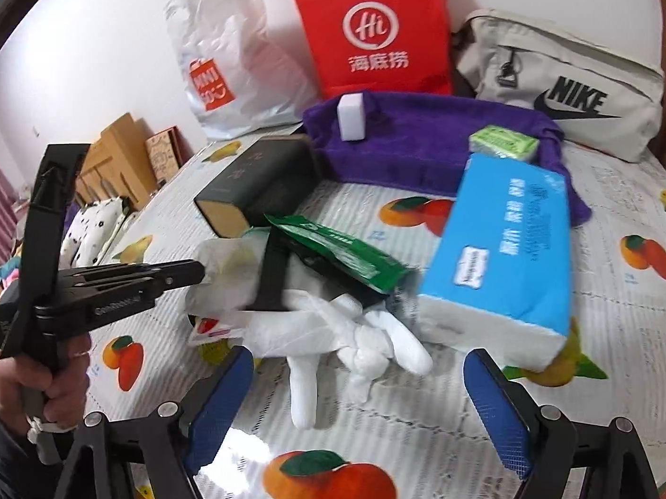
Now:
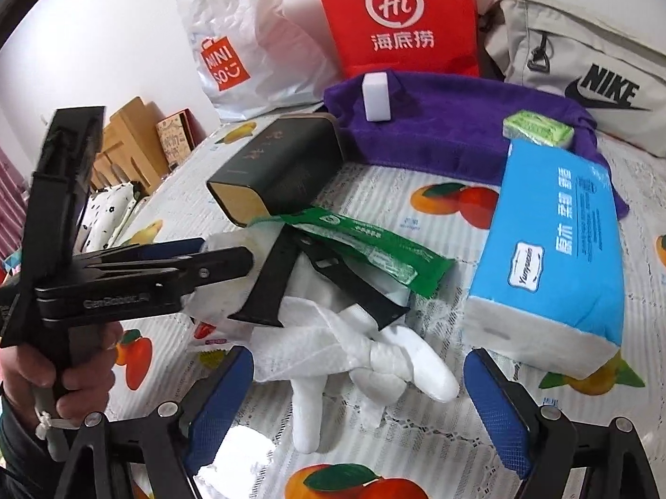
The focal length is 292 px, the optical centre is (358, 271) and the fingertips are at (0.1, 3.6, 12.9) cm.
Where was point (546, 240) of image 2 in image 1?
[492, 244]
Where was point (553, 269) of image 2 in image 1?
[497, 269]
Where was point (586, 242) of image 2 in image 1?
[532, 243]
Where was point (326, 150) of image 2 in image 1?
[304, 169]
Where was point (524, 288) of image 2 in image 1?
[467, 286]
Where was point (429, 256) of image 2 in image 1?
[393, 263]
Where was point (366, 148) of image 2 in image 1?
[340, 168]
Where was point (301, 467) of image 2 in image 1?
[278, 454]
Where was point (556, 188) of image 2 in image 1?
[506, 197]
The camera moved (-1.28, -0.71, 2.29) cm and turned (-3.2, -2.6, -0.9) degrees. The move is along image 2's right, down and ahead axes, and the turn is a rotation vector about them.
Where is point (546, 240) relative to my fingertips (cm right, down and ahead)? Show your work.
Same point in image 1: (492, 244)
Lens distortion: too large to triangulate
Depth by eye ~ 12.9 cm
Right of the camera ~ 9.8 cm
Down from the camera ~ -1.6 cm
From the fingertips = (right, down, depth) - fingertips = (9.8, -1.6, 12.9) - (0.1, 3.6, 12.9) = (9.7, -5.2, 0.0) cm
Between the fingers? no
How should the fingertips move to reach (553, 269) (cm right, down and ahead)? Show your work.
Same point in image 1: (497, 269)
Lens distortion: too large to triangulate
Depth by eye ~ 12.0 cm
Right of the camera ~ 9.6 cm
Down from the camera ~ -0.1 cm
From the fingertips = (right, down, depth) - fingertips = (9.6, -0.1, 12.0) - (0.1, 3.6, 12.9) = (9.5, -3.7, -0.9) cm
Between the fingers? no
